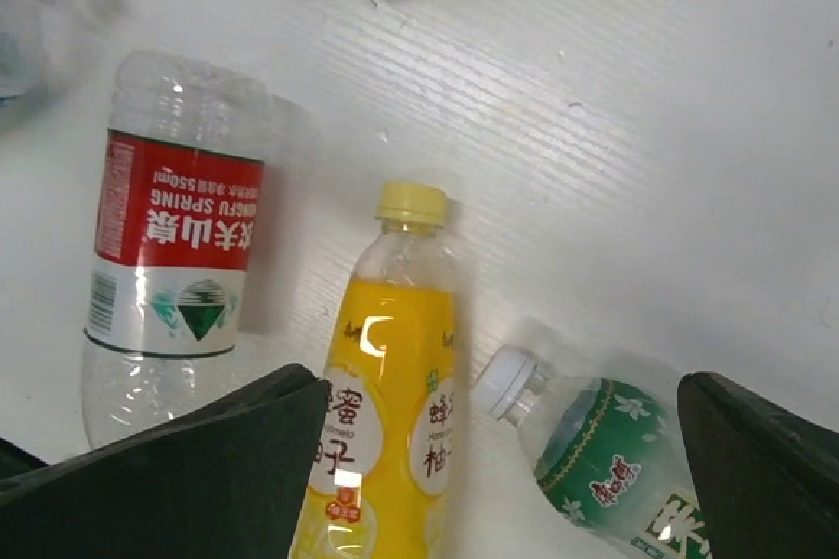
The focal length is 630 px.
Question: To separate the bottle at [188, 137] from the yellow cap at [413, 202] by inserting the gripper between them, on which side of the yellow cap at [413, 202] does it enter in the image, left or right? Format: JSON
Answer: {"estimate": "left"}

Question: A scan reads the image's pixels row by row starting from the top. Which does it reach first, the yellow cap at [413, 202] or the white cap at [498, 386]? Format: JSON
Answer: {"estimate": "the yellow cap"}

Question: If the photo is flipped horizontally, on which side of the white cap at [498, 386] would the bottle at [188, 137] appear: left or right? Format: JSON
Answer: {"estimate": "right"}

